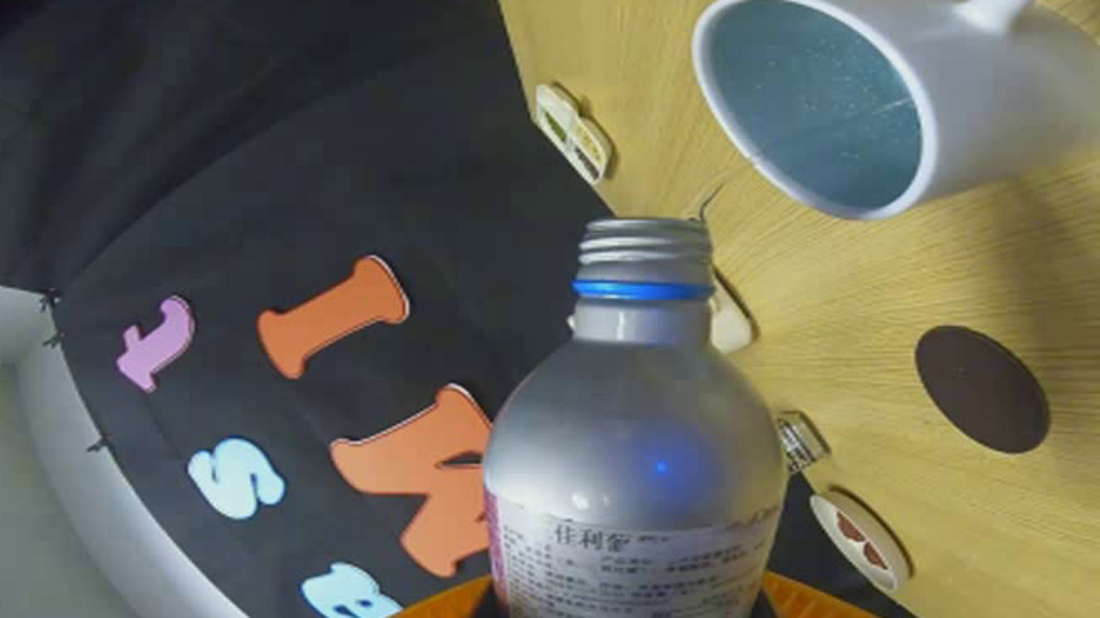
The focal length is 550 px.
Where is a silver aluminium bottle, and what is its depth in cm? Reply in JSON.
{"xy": [632, 468], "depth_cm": 9.3}
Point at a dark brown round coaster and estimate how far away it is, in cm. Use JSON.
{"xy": [983, 389], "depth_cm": 28.2}
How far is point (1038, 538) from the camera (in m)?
0.295
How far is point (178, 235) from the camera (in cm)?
70.9
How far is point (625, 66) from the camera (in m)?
0.371
